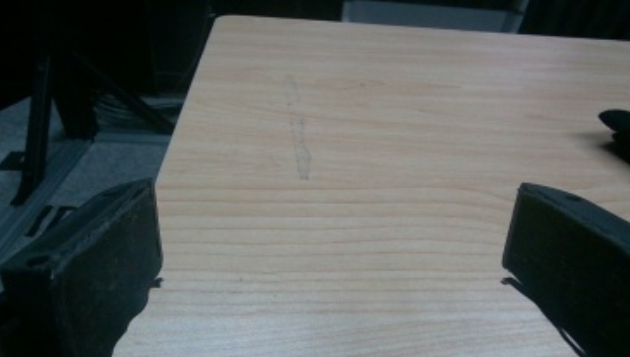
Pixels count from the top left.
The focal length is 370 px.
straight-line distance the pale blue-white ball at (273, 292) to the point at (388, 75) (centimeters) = Not in this picture
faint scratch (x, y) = (302, 140)
